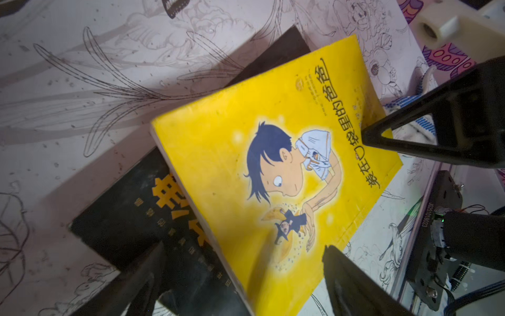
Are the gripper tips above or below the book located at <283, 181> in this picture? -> Below
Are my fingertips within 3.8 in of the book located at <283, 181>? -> Yes
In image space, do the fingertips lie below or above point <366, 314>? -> Above
